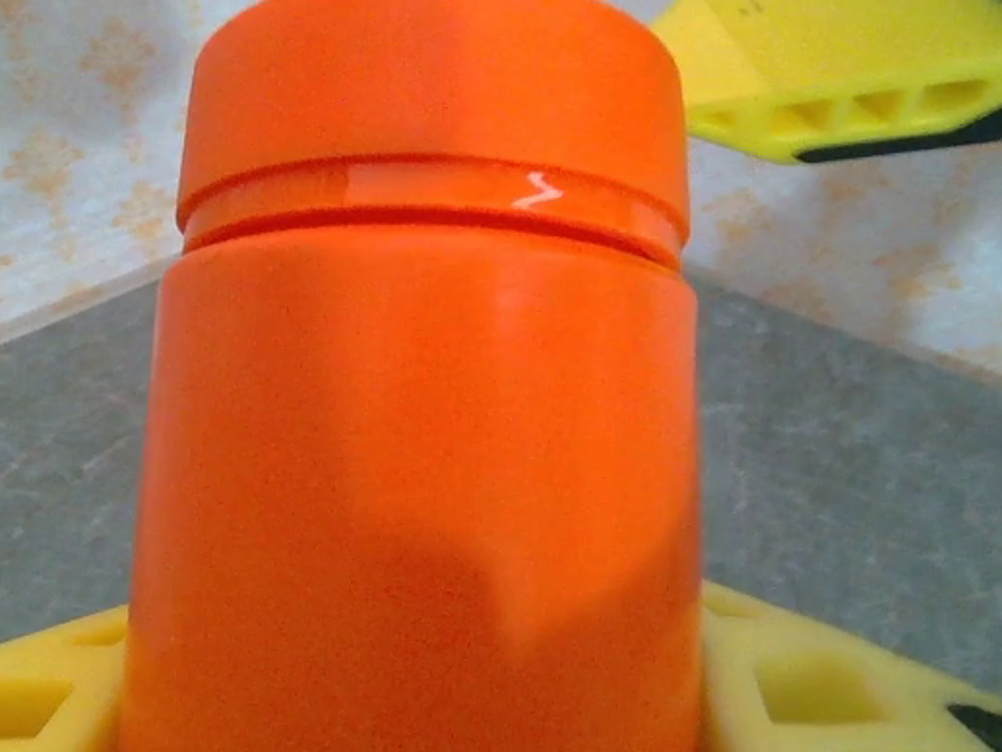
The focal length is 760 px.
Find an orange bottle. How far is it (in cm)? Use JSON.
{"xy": [417, 539], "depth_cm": 5.1}
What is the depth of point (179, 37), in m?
0.589
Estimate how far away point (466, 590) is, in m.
0.051
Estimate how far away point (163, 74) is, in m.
0.591
